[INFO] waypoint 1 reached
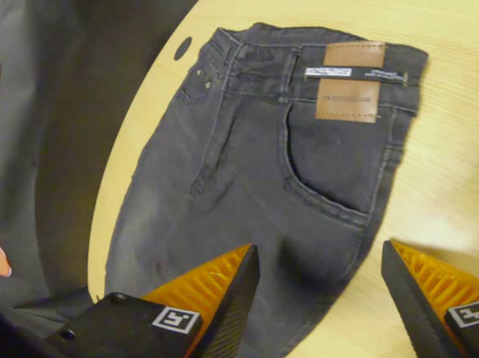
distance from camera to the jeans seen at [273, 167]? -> Approximately 194 millimetres
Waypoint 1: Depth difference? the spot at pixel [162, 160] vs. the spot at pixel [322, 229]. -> Approximately 177 millimetres
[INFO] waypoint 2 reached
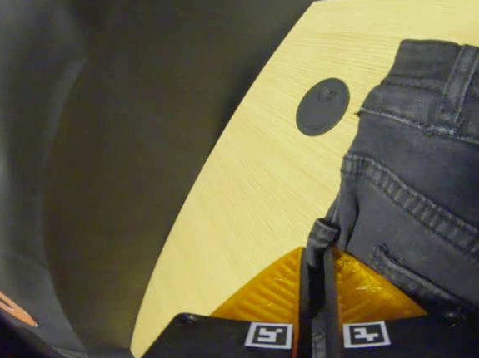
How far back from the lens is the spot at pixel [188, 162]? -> Approximately 349 millimetres
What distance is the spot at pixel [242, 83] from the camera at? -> Approximately 319 millimetres
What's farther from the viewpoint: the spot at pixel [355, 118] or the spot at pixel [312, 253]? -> The spot at pixel [355, 118]
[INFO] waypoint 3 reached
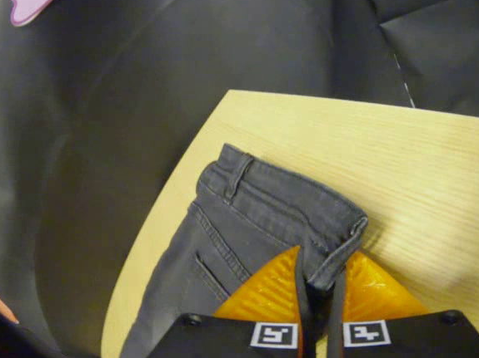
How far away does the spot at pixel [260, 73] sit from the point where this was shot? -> Approximately 445 millimetres
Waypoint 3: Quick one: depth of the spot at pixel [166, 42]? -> Approximately 370 millimetres
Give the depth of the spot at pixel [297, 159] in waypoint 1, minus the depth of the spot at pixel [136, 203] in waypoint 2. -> -161 millimetres
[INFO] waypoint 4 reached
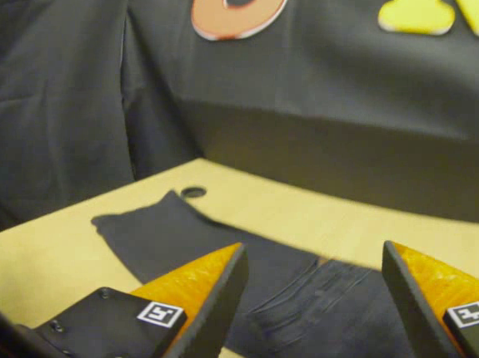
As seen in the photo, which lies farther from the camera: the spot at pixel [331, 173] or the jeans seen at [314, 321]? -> The spot at pixel [331, 173]
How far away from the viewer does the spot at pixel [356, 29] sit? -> Approximately 289 millimetres
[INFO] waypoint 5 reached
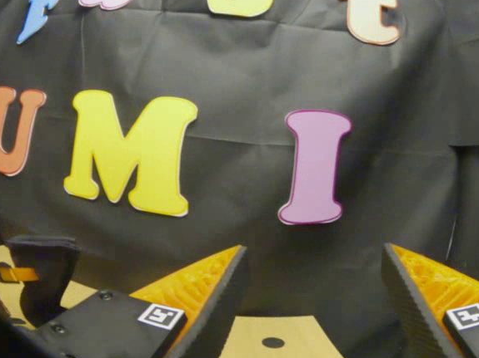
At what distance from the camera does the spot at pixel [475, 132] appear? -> Approximately 476 millimetres
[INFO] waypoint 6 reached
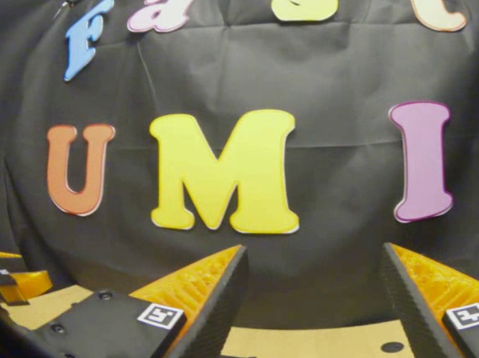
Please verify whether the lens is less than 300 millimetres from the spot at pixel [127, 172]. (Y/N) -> N
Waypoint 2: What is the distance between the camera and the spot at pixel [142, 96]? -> Approximately 271 millimetres
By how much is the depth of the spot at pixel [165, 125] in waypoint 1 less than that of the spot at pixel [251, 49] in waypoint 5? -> 269 millimetres
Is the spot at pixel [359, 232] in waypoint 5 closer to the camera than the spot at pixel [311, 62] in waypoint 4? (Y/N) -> N
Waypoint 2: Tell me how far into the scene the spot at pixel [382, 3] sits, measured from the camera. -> Approximately 177 millimetres
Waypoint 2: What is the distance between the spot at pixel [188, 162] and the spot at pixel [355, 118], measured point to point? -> Approximately 233 millimetres
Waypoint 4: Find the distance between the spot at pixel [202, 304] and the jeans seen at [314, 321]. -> Approximately 208 millimetres
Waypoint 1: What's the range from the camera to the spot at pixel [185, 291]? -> Approximately 103 millimetres
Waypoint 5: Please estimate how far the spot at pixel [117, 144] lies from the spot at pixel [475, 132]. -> Approximately 944 millimetres
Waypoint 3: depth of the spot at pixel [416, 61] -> Approximately 500 millimetres
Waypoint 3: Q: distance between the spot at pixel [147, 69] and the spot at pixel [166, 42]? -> Approximately 59 millimetres
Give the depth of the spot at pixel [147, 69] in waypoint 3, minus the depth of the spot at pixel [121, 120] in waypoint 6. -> -265 millimetres
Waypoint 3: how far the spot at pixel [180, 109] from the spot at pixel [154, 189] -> Approximately 165 millimetres
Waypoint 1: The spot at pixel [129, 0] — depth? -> Approximately 423 millimetres
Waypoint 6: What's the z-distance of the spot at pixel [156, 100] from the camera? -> Approximately 632 millimetres
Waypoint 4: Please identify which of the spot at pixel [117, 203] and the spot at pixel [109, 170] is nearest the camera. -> The spot at pixel [117, 203]
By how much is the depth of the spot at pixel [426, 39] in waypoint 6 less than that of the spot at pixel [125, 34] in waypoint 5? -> 122 millimetres
